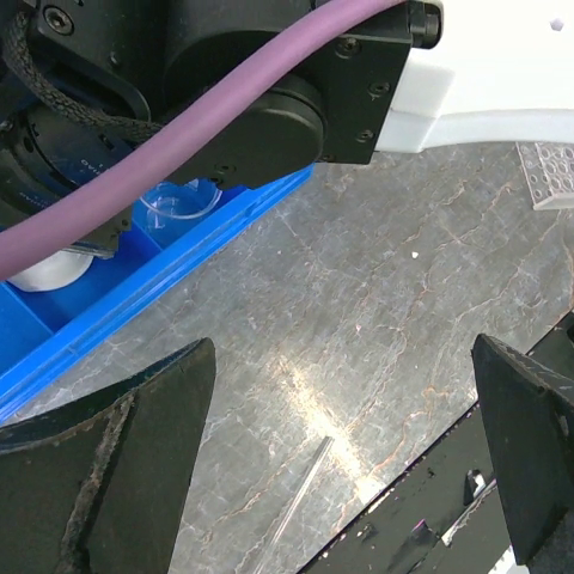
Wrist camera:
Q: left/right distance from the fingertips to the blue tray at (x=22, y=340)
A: 22.4 centimetres left
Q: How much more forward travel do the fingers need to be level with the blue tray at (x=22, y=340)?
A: 9.7 centimetres
